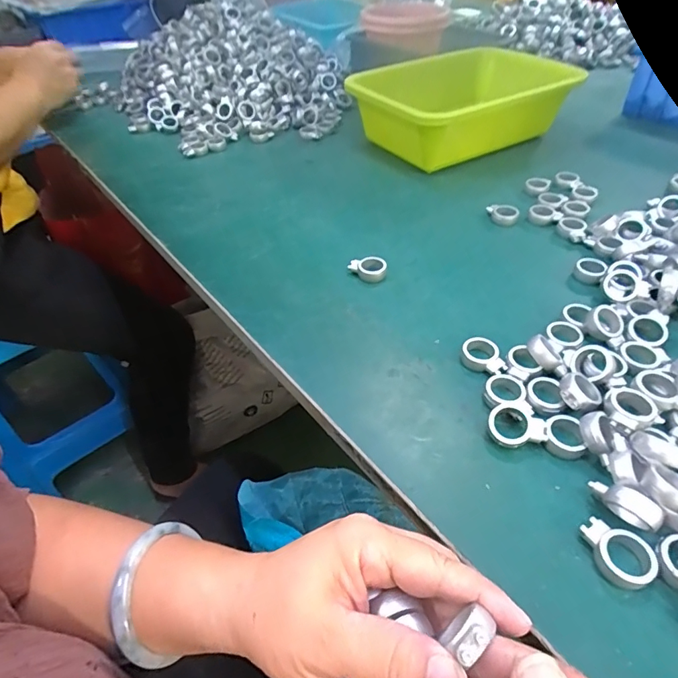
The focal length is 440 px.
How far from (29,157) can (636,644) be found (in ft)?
3.48

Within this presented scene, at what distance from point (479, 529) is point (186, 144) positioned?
58.8 centimetres

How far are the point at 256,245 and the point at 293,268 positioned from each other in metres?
0.06

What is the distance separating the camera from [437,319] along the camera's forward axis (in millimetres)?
353

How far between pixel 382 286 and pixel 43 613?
0.31 m

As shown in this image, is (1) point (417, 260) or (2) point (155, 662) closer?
(2) point (155, 662)

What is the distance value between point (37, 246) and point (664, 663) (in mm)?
887

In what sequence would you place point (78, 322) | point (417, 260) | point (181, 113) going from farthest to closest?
point (78, 322) → point (181, 113) → point (417, 260)

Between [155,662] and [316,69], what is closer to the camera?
[155,662]

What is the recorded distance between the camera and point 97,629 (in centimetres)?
22.6

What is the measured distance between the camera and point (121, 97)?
71.2 centimetres

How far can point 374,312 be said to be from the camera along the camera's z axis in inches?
14.24

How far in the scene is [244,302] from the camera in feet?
1.25

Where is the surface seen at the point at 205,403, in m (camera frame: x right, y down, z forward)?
(-0.279, 0.134, 0.925)

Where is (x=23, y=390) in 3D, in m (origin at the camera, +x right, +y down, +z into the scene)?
(-0.874, 0.142, 1.222)

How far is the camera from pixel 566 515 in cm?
24.0

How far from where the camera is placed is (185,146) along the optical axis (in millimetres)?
597

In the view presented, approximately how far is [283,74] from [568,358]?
25.13 inches

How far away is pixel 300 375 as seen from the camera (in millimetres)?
325

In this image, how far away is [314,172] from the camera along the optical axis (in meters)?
0.56

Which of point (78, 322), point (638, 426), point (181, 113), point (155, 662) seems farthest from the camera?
point (78, 322)

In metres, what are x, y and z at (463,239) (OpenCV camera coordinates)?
(0.124, -0.099, 0.440)

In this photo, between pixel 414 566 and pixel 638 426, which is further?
pixel 638 426
